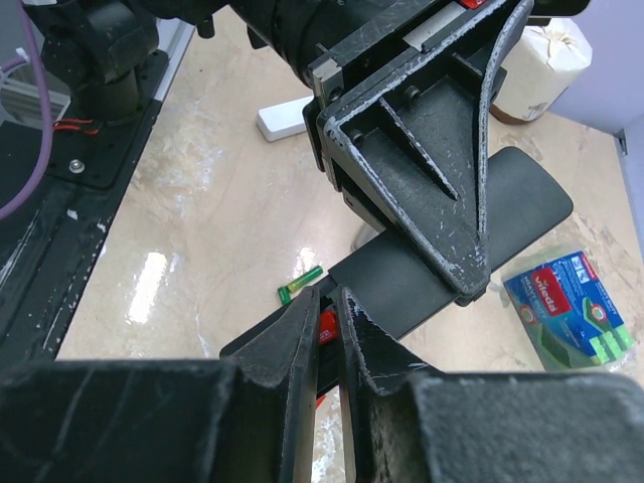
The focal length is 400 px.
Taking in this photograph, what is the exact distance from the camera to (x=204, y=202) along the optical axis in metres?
0.42

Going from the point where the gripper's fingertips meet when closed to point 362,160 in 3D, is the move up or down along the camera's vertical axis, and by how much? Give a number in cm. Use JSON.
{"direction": "up", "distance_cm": 4.9}

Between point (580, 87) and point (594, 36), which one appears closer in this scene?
point (594, 36)

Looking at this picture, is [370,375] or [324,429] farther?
[324,429]

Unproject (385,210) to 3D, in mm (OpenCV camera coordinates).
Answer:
(21, -14, 152)

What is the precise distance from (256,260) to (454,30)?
0.31 meters

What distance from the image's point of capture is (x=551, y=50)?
0.52 metres

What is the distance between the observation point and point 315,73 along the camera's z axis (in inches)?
5.55

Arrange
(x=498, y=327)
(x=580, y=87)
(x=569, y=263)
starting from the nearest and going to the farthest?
(x=569, y=263) < (x=498, y=327) < (x=580, y=87)

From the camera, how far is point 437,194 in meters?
0.15

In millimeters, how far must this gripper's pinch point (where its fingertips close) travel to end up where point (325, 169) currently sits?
71

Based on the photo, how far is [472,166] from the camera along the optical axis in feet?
0.50

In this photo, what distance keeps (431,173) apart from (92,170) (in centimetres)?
37.2

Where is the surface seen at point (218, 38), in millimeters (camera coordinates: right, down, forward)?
(-147, -276, 519)

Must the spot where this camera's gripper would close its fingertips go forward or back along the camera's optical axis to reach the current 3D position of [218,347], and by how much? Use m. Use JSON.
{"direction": "forward", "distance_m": 0.222}

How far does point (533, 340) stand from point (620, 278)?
206 millimetres

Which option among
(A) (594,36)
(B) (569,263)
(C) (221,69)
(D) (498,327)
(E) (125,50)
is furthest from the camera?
(A) (594,36)

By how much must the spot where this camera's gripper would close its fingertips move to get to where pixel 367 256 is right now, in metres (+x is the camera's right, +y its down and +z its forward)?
(0.016, -0.015, 0.006)

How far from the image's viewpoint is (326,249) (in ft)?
1.46

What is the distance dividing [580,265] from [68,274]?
1.721 feet

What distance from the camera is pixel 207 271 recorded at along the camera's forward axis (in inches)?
15.64

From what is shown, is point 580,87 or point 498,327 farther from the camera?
point 580,87

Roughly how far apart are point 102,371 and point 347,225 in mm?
432

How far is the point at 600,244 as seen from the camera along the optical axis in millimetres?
574

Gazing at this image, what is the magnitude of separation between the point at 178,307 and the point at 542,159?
564 mm

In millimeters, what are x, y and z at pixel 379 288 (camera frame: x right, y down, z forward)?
(19, 15, 150)

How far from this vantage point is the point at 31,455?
1.18 inches
